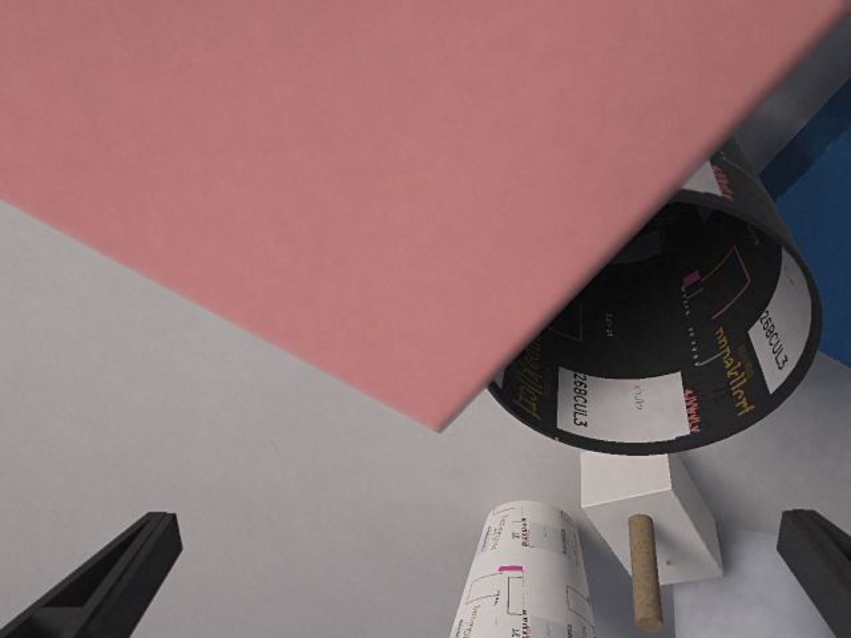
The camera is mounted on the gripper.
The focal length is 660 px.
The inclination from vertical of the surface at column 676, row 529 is 90 deg.
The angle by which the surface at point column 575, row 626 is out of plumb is 8 deg.
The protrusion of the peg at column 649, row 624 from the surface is 4.5 centimetres.
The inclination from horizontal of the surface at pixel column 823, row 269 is 0 deg.
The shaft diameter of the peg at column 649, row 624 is 1.0 centimetres.
